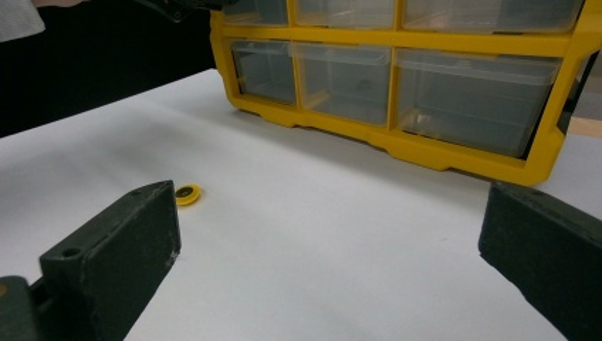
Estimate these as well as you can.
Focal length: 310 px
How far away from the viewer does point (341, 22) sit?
29.8cm

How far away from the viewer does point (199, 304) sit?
19.5cm

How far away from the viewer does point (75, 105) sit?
89.4cm

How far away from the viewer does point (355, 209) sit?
25.3cm

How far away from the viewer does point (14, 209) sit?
30.7cm

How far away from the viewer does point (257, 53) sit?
39.3cm

